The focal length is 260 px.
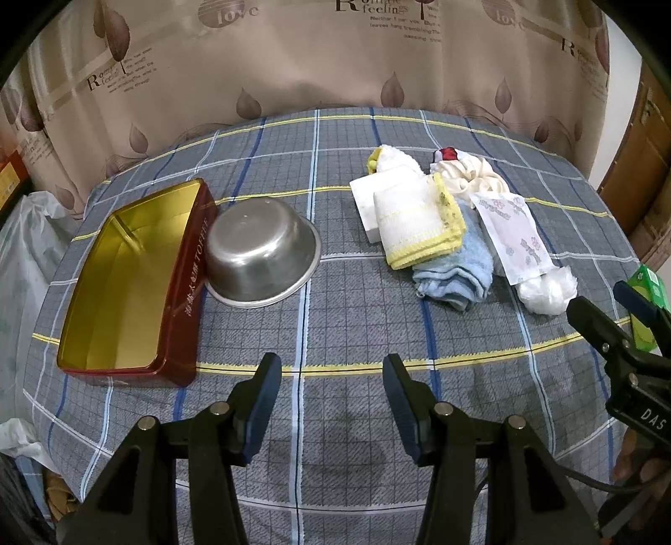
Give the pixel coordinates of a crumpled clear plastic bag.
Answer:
[545,291]

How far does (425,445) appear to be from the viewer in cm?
6.4

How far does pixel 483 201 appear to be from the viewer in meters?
0.201

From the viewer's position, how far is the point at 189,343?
0.626 feet

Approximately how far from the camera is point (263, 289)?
0.726ft

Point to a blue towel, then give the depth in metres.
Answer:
(457, 271), 0.187 metres

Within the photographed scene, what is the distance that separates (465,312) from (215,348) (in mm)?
221

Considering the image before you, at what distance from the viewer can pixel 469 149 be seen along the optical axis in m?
0.361

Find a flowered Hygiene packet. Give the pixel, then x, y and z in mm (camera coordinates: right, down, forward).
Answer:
(514,233), at (167, -51, 187)

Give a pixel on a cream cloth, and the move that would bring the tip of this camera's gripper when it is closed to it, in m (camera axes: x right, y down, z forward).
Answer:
(470, 172), offset (0.158, -0.167, 0.108)

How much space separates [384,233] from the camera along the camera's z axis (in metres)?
0.213

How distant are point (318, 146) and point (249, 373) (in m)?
0.350

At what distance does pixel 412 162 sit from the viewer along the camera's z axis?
0.876 ft

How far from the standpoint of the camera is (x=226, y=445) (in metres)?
0.063

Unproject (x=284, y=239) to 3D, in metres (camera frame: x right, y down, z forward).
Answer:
(-0.040, -0.042, 0.216)

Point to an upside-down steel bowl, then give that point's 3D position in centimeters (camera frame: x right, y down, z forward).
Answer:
(262,252), at (-5.7, -3.1, 20.8)

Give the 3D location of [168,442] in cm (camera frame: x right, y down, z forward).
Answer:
(-5.4, 5.1, 6.1)

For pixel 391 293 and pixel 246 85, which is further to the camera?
pixel 246 85

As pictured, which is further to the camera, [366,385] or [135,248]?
[135,248]

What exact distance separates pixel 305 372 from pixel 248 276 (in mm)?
93

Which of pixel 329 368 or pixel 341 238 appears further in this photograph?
pixel 341 238

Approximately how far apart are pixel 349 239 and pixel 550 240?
276 mm

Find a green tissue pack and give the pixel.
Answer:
[653, 285]
